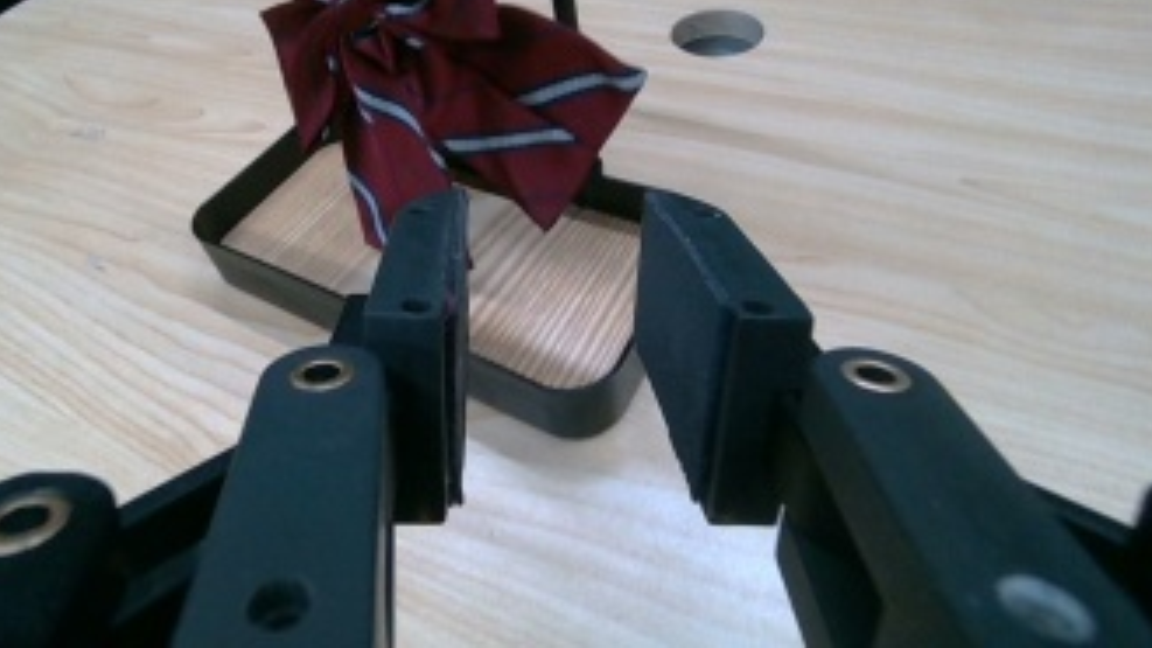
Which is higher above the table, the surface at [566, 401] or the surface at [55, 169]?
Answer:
It's the surface at [566, 401].
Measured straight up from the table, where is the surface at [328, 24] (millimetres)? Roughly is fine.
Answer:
Its height is 115 mm.
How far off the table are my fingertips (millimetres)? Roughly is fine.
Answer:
I'd estimate 147 mm.
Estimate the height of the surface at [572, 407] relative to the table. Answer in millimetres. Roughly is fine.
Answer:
It's 22 mm up.
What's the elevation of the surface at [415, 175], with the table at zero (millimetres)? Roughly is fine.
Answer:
Its height is 67 mm.
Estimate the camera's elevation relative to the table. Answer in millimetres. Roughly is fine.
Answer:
It's 230 mm up.
